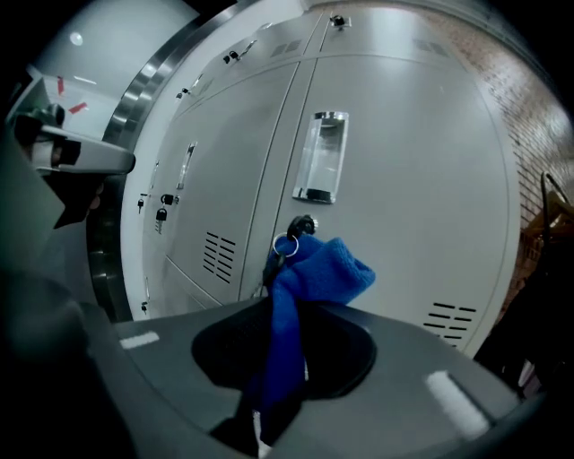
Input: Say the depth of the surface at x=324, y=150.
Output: About 124 millimetres
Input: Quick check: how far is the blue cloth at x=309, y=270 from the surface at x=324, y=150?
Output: About 116 millimetres
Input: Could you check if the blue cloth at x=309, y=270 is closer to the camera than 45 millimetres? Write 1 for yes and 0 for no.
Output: 0
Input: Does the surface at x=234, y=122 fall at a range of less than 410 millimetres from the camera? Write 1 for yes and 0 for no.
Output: 1
